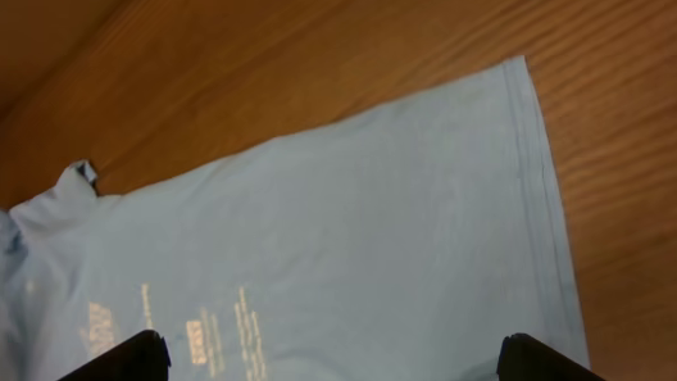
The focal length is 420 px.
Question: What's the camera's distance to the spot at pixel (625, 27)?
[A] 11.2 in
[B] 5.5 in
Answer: A

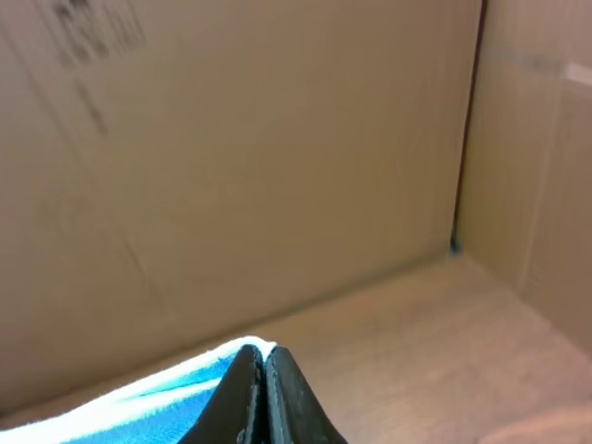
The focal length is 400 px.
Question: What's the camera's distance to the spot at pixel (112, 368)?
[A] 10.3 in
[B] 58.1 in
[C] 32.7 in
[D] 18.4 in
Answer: C

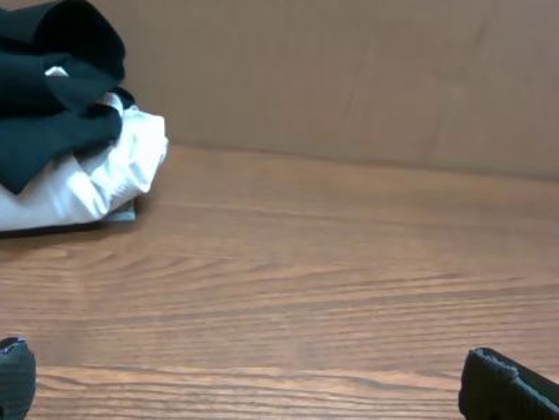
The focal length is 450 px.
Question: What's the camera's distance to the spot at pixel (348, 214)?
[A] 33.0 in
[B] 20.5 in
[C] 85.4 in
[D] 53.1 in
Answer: B

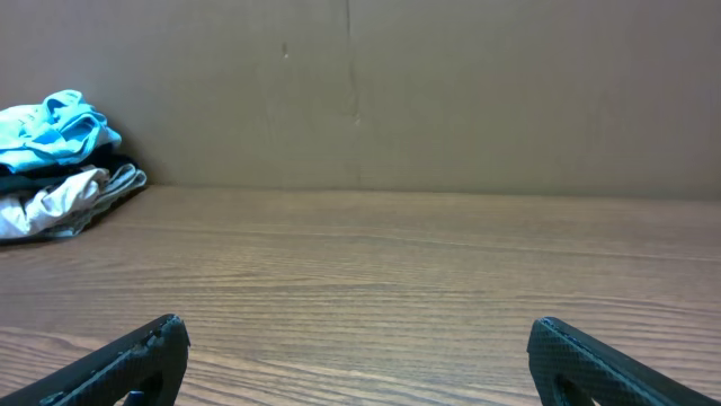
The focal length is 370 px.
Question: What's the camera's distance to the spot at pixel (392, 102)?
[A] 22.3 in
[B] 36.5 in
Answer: A

